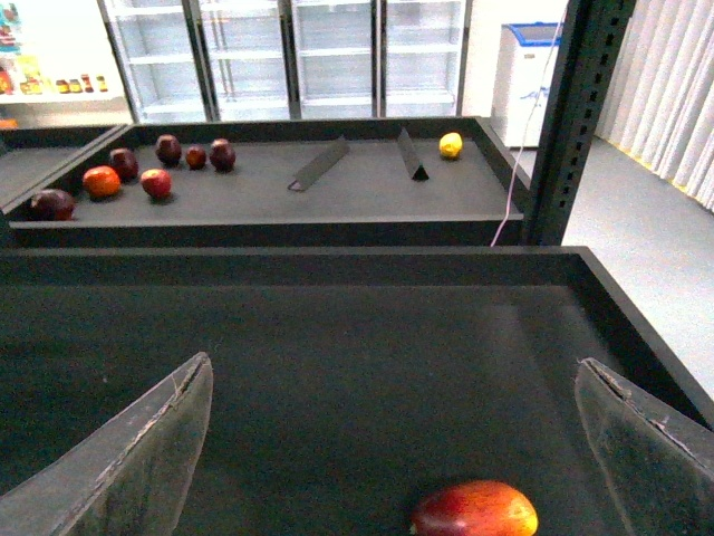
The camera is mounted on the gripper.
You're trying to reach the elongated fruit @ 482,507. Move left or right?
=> Right
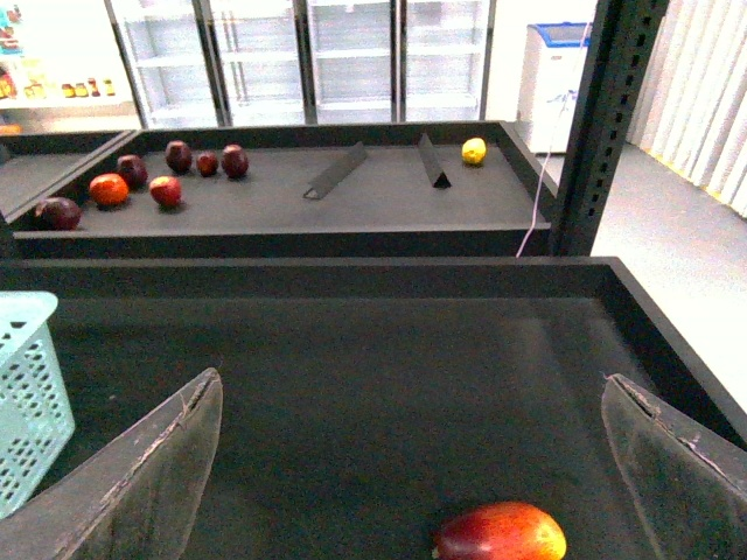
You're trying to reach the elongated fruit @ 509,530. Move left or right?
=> Right
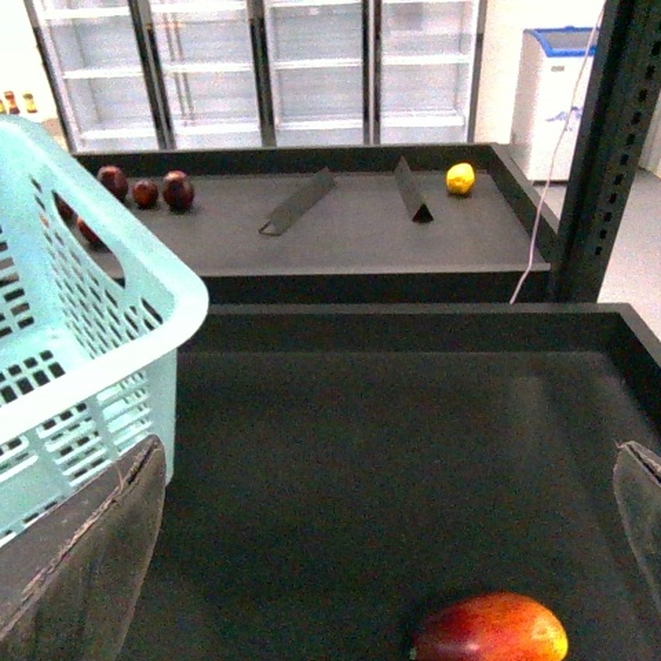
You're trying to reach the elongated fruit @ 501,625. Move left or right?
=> Right
